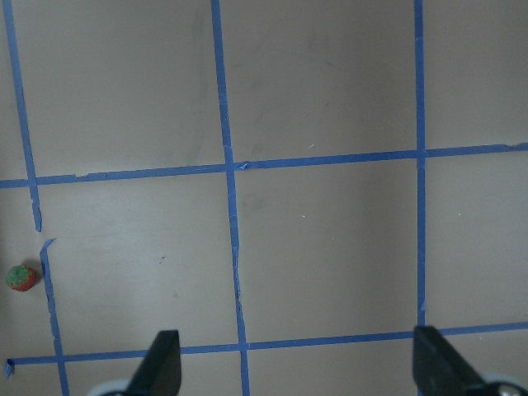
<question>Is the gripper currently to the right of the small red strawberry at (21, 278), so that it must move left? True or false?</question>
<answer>True.</answer>
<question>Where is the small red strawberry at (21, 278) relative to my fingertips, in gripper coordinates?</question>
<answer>Left 0.310 m, down 0.069 m, forward 0.291 m.</answer>
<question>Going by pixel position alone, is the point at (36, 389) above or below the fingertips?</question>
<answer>Below.</answer>
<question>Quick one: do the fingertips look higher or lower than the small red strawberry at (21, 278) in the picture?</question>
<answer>Lower.</answer>
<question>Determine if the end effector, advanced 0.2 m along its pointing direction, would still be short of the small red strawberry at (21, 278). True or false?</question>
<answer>True.</answer>
